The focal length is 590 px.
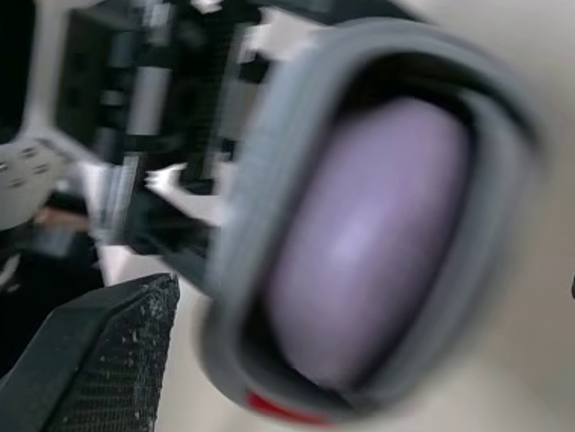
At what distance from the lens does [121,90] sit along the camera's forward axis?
0.17 metres

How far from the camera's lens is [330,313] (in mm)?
90

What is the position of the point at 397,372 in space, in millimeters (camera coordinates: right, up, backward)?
(18, -25, -93)

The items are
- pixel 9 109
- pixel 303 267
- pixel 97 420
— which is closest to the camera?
pixel 97 420

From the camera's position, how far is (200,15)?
18.7cm

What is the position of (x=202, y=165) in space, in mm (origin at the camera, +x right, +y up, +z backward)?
(-28, 16, -200)

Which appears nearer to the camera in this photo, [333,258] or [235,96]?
[333,258]

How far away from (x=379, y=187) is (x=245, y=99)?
0.12 metres

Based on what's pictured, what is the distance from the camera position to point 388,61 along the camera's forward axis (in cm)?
9.7

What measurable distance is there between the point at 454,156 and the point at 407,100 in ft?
0.04

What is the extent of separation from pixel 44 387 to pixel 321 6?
0.12 m

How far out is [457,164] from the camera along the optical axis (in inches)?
3.57

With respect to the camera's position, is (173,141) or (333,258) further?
(173,141)

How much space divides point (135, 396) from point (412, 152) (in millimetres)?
53

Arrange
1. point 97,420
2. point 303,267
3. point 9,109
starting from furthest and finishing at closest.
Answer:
point 9,109
point 303,267
point 97,420

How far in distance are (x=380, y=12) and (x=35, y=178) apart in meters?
0.23

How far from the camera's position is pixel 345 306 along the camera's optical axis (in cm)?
8.9

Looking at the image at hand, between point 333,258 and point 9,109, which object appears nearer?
point 333,258

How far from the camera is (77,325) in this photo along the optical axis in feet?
0.24

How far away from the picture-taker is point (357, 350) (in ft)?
0.30

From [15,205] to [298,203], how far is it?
26.2cm

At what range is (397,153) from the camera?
3.54 inches

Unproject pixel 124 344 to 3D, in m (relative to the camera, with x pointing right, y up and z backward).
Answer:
(-0.021, -0.017, -0.076)
